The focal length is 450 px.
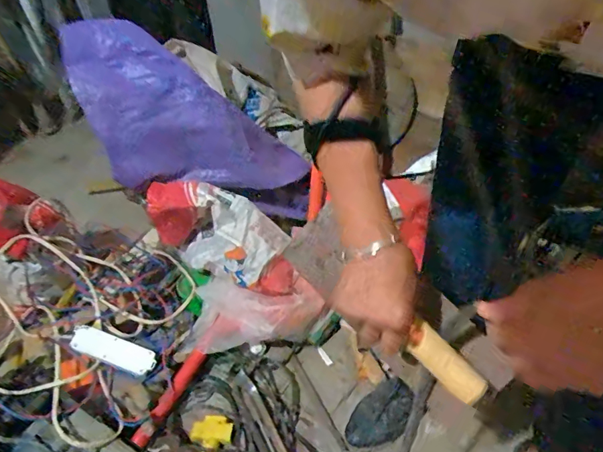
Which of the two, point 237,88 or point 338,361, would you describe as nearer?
point 338,361

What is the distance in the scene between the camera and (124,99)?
3.368 feet

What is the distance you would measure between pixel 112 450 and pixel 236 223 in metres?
0.489

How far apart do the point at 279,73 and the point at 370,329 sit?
3.665ft

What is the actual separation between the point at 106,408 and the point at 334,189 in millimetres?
707

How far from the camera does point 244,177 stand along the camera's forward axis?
43.61 inches

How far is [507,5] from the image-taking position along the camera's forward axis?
0.259 metres

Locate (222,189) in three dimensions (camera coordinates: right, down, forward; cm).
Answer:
(-17.9, -8.3, 100.4)

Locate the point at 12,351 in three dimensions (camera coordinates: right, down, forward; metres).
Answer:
(-0.675, 0.293, 1.036)

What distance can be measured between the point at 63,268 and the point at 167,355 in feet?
1.118

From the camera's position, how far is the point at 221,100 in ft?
3.655

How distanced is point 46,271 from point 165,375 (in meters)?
0.374

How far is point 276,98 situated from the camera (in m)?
1.337

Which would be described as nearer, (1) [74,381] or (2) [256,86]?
(1) [74,381]

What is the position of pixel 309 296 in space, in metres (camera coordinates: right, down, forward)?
(0.016, 0.149, 0.930)

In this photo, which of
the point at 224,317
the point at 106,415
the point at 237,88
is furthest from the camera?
the point at 237,88

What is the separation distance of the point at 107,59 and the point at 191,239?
475 mm

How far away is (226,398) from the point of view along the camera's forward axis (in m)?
0.910

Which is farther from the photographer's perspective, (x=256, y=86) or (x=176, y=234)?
(x=256, y=86)

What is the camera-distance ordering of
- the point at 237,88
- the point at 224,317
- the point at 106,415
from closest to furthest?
the point at 106,415
the point at 224,317
the point at 237,88

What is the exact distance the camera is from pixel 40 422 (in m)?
0.799

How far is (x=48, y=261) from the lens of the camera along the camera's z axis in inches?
40.18

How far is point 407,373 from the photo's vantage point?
47.6 cm
